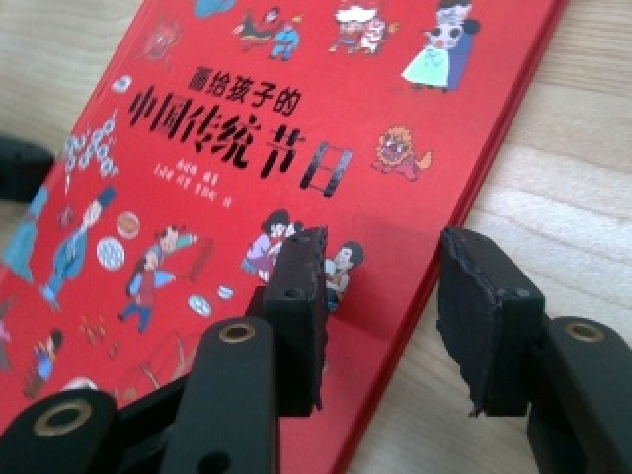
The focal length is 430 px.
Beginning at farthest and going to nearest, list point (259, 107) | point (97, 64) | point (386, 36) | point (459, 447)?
1. point (97, 64)
2. point (259, 107)
3. point (386, 36)
4. point (459, 447)

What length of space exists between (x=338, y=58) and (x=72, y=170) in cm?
12.8

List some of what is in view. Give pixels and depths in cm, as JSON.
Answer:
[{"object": "cover", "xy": [228, 127], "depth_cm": 15.1}]

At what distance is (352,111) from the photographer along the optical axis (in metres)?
0.123

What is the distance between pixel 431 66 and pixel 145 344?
0.118 meters

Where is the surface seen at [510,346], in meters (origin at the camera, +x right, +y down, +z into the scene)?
(0.031, 0.018, 0.067)

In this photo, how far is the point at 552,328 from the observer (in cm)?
6.4

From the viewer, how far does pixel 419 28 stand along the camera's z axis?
119mm

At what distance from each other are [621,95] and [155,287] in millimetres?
145

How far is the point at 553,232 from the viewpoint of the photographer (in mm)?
102

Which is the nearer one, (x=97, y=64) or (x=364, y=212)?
(x=364, y=212)

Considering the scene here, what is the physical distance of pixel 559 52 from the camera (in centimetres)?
11.3

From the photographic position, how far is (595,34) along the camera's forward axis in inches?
4.31

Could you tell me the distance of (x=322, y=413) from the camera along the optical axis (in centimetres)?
10.0

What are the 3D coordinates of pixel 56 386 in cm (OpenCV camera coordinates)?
(-9.1, 5.2, 15.7)

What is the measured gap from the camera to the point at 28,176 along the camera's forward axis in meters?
0.193

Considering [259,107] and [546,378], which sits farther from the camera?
[259,107]

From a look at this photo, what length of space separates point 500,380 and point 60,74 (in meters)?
0.272
